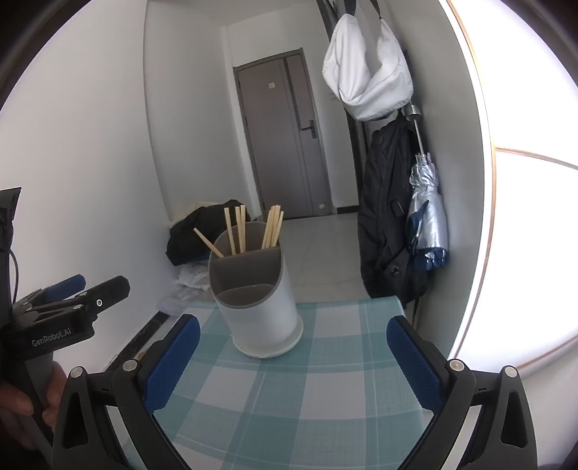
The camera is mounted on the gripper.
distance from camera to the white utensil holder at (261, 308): 0.263 metres
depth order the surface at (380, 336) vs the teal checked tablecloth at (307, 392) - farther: The surface at (380, 336)
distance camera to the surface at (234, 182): 2.256 metres
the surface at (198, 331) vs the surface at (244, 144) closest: The surface at (198, 331)
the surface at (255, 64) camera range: 2.066 metres
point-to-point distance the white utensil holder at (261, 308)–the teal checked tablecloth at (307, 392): 0.122 metres
